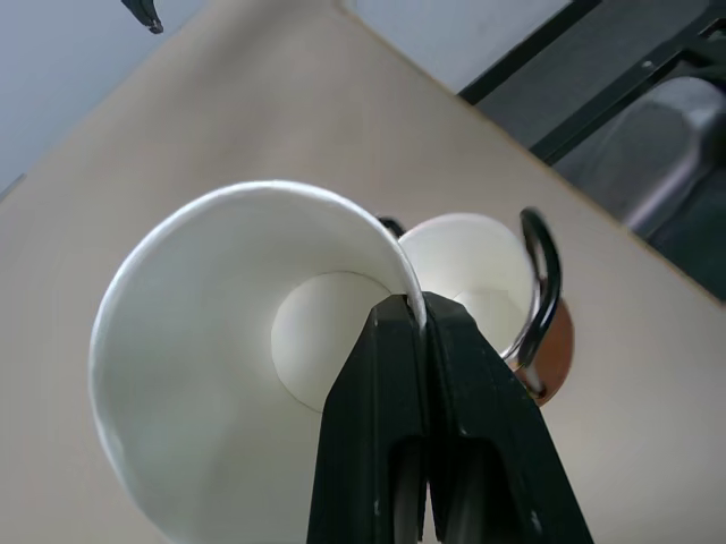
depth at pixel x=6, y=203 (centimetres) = 57.3
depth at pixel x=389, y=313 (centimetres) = 8.0
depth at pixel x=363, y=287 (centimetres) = 14.0
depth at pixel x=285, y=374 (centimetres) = 14.8
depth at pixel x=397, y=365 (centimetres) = 6.7
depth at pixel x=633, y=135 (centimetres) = 36.5
